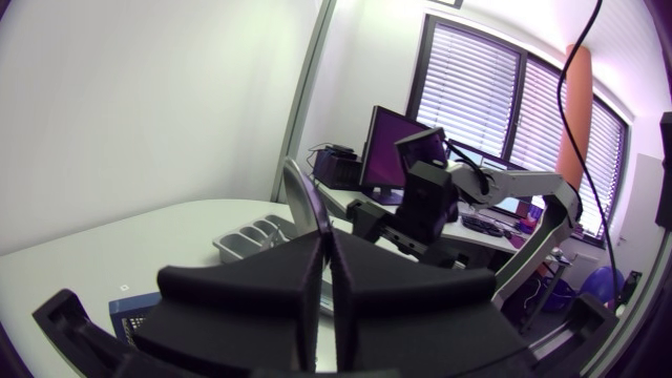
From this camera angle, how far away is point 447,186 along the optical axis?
0.22 metres

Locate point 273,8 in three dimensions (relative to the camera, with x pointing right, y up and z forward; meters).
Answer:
(-0.244, 0.753, 0.900)

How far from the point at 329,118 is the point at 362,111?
345 mm

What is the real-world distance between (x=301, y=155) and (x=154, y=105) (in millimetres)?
1207

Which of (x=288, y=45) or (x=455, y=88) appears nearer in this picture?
(x=288, y=45)

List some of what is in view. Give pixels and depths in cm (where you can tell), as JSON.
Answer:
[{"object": "spoon", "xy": [302, 200]}, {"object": "organizer", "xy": [247, 240], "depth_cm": 57.7}]

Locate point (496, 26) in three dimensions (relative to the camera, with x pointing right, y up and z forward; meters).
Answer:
(1.881, 1.600, 1.760)

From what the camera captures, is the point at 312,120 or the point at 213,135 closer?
the point at 213,135

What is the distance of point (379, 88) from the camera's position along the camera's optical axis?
2104 millimetres

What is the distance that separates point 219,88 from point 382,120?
85.7cm

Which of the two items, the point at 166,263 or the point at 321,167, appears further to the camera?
the point at 321,167

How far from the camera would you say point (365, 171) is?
1.30 m

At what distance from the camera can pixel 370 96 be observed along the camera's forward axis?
6.987 ft

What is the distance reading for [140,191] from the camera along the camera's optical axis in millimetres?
588

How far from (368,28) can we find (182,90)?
2.00 metres

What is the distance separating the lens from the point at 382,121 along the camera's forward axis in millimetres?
1274

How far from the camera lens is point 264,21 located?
882 mm

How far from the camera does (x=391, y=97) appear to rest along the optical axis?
6.867ft
